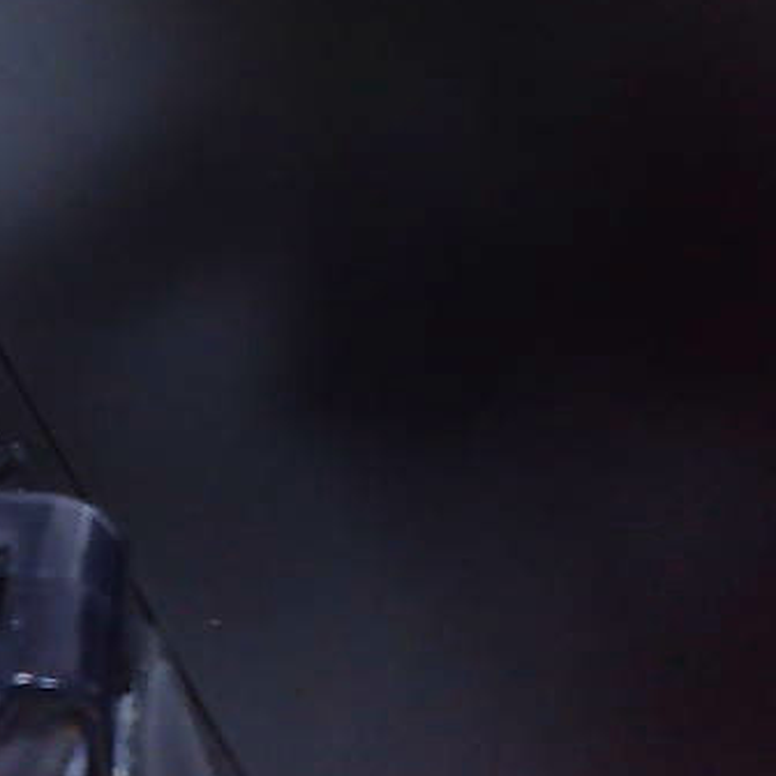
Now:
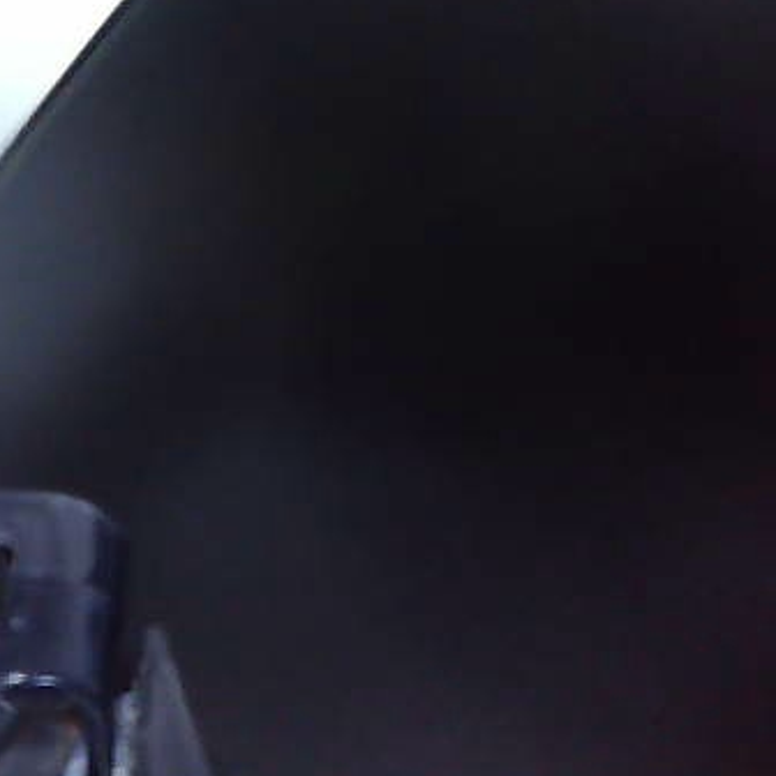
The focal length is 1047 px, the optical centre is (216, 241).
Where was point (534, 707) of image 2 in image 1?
[536, 572]
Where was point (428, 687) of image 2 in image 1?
[422, 534]
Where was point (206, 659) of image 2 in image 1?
[184, 471]
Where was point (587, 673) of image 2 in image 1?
[604, 545]
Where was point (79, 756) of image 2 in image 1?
on the gripper
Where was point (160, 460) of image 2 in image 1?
[173, 254]
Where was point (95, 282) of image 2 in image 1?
[136, 45]
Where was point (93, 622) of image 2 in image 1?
on the gripper
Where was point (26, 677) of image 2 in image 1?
on the gripper
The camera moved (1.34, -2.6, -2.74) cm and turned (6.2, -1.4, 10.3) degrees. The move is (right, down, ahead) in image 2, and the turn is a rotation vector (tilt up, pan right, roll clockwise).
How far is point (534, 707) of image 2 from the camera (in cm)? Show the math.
In image 1: (536, 572)
Lens distortion: small
Without the rotation = (536, 572) rotated by (-6.2, 1.4, -10.3) degrees = (644, 635)
Shift in x = 644 - 534 = 110 px
Pixels from centre = 644 - 216 = 428 px
Depth = (focal length × move right - pixels from centre × move ahead) / shift = (1047 × 1.34 - 428 × (-2.74)) / 110 = (1402.98 - (-1172.72)) / 110 = 2575.7 / 110 = 23.4 cm
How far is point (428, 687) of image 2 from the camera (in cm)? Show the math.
In image 1: (422, 534)
Lens distortion: small
Without the rotation = (422, 534) rotated by (-6.2, 1.4, -10.3) degrees = (518, 616)
Shift in x = 518 - 428 = 90 px
Pixels from centre = 518 - 216 = 302 px
Depth = (focal length × move right - pixels from centre × move ahead) / shift = (1047 × 1.34 - 302 × (-2.74)) / 90 = (1402.98 - (-827.48)) / 90 = 2230.46 / 90 = 24.8 cm
